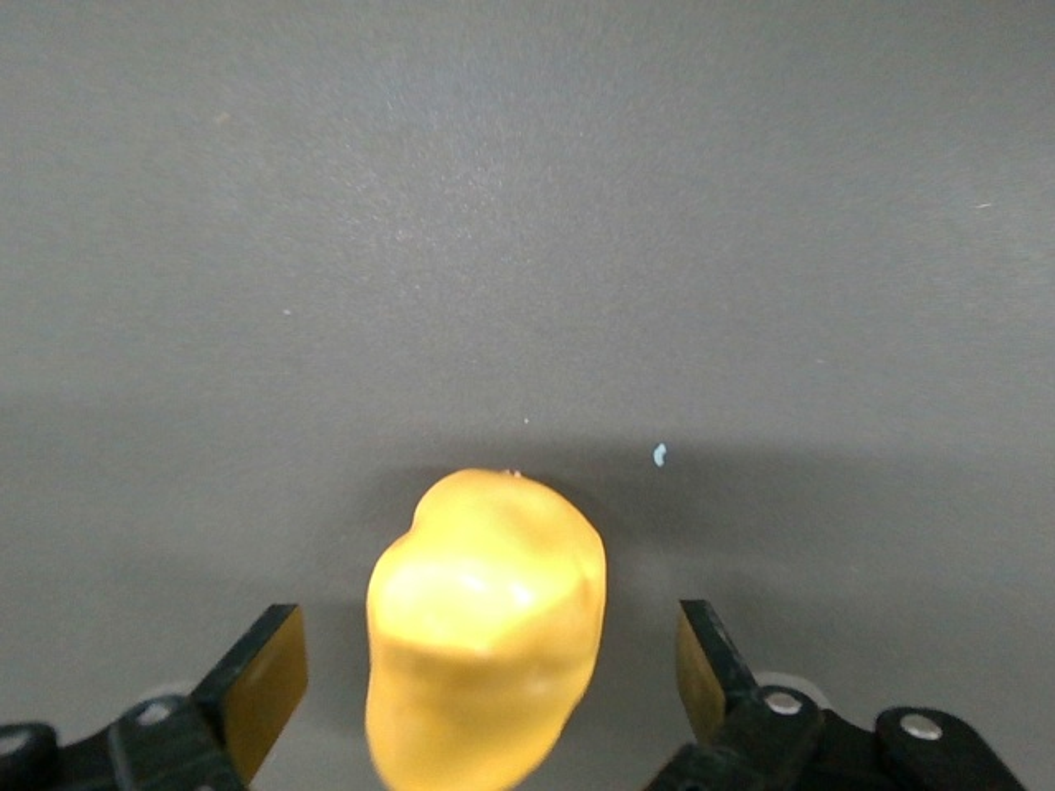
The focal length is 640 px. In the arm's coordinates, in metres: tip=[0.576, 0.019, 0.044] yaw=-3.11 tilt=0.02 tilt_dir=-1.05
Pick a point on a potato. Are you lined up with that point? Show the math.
Potato: pixel (488, 641)
Going straight down, the gripper lands at: (492, 644)
Gap right in the image ≈ 0.000 m
Gap up in the image ≈ 0.006 m
Image right, in the arm's axes = (cos(yaw), sin(yaw)) = (cos(-3.11), sin(-3.11)) = (-1.000, -0.032)
Image up, in the arm's axes = (-sin(yaw), cos(yaw)) = (0.032, -1.000)
Move = gap right × image right + gap up × image up = 0.000 × (-1.000, -0.032) + 0.006 × (0.032, -1.000) = (0.000, -0.006) m
Goal = tip + move = (0.576, 0.019) + (0.000, -0.006) = (0.576, 0.013) m
Distance to move = √(0.000² + (-0.006)²) = 0.006 m
Lined up (within 0.02 m)? 0.006 < 0.02, so yes
